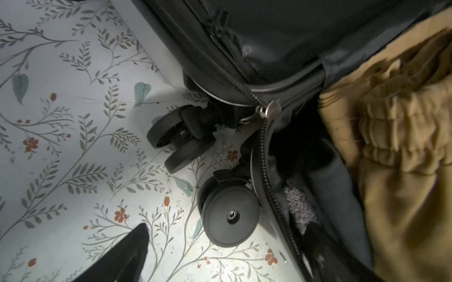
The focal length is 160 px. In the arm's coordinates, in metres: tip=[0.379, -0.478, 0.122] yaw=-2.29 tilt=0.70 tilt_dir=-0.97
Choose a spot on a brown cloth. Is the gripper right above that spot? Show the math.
Brown cloth: pixel (385, 110)
Where the gripper would land: (213, 214)
Error right in the picture ≈ 0.091 m
Error up in the picture ≈ 0.066 m
Picture right, in the arm's axes = (cos(yaw), sin(yaw)) = (cos(-2.29), sin(-2.29)) = (-0.659, -0.752)
Picture up, in the arm's axes = (-sin(yaw), cos(yaw)) = (0.752, -0.659)
Move = error right * picture right + error up * picture up = 0.091 * (-0.659, -0.752) + 0.066 * (0.752, -0.659) = (-0.010, -0.112) m
Target = tip + move = (0.379, -0.478) + (-0.010, -0.112) = (0.369, -0.590) m
Length of the move = sqrt((-0.010)^2 + (-0.112)^2) = 0.112 m
Lined up (within 0.02 m)? 0.112 >= 0.02, so no
